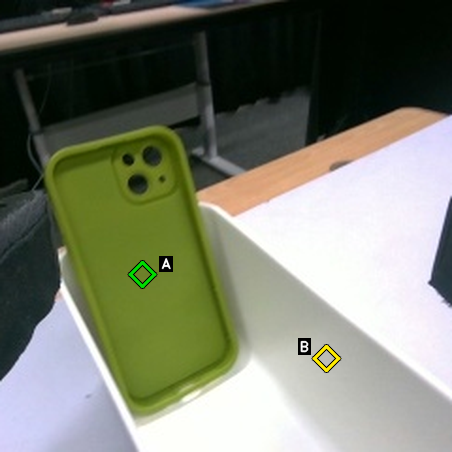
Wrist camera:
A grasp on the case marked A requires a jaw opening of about 7.5 cm.
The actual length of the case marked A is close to 15.4 cm.
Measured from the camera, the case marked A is 23.1 cm away.
